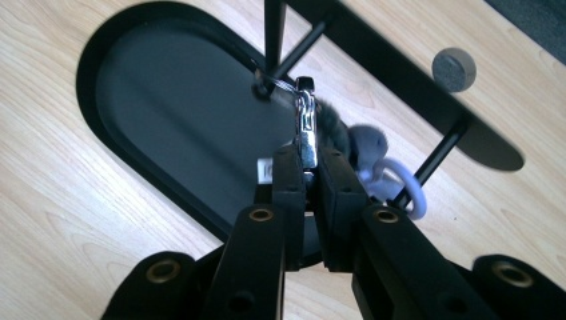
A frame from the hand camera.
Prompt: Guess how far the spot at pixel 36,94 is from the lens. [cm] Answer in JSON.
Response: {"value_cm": 28.3}

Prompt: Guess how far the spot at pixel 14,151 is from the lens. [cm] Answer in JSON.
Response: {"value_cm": 27.8}

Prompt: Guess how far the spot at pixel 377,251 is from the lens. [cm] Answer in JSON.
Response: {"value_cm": 6.3}

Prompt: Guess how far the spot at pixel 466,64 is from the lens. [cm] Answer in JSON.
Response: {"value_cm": 31.5}

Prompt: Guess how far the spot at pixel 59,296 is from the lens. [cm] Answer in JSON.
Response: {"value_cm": 27.0}

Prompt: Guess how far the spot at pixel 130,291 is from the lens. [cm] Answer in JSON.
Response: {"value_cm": 5.1}

